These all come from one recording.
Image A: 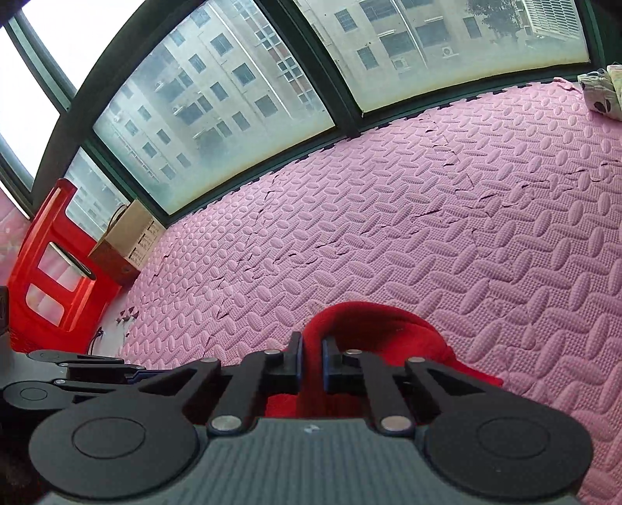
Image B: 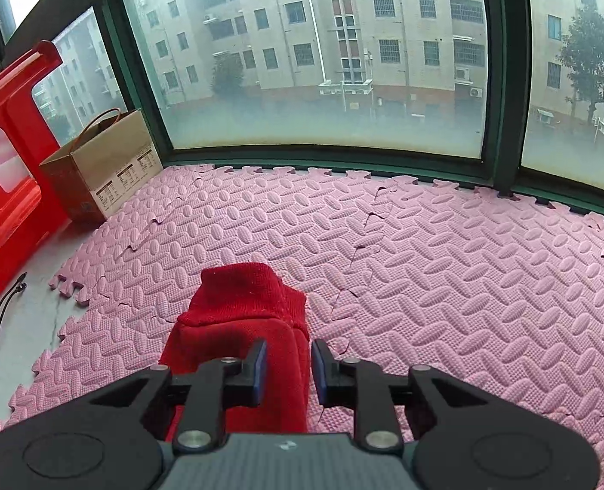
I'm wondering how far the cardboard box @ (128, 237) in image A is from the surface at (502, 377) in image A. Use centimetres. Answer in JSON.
{"value_cm": 77.5}
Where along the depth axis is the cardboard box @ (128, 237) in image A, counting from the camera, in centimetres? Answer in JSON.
{"value_cm": 63.1}
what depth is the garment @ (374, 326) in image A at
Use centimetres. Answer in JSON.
{"value_cm": 15.8}
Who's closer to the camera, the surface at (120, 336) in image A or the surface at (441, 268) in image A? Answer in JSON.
{"value": "surface at (441, 268) in image A"}
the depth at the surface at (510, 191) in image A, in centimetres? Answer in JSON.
{"value_cm": 21.6}
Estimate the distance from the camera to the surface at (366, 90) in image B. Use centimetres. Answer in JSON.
{"value_cm": 39.3}
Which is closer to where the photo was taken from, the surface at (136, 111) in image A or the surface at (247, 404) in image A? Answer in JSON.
{"value": "surface at (247, 404) in image A"}
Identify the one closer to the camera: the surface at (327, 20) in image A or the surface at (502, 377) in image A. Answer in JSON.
{"value": "surface at (502, 377) in image A"}
